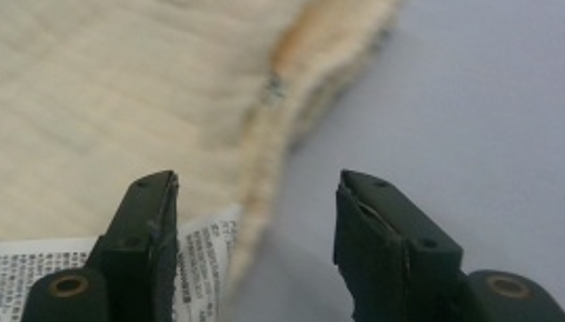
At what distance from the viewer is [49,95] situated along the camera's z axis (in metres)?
0.159

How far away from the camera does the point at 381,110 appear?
0.162 m

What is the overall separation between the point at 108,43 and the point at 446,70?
0.127 metres

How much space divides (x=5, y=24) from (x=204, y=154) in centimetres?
10.7

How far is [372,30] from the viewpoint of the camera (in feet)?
0.587

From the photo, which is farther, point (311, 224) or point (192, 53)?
point (192, 53)

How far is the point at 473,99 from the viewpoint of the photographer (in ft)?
0.546

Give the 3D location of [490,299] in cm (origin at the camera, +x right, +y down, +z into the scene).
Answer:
(2.9, 2.0, 6.8)

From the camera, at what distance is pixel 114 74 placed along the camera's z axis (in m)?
0.167

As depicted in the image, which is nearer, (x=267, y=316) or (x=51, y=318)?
(x=51, y=318)

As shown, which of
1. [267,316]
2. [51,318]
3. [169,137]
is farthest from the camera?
[169,137]

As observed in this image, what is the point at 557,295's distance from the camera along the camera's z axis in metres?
0.133

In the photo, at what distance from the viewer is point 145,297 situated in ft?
0.228

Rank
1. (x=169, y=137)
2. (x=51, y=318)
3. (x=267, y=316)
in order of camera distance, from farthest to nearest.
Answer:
(x=169, y=137) → (x=267, y=316) → (x=51, y=318)

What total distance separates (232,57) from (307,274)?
0.278 ft

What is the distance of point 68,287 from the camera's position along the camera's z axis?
0.210 ft

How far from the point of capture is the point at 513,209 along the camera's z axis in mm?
145

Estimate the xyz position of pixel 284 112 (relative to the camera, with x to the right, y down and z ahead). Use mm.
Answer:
(0, -16, 157)

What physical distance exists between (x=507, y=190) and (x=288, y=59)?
83 millimetres

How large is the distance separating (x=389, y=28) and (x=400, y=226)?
0.122 metres

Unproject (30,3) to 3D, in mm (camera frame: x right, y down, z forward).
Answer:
(-107, -67, 183)

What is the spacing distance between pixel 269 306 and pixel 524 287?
7.0 cm

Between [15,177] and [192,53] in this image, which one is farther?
[192,53]
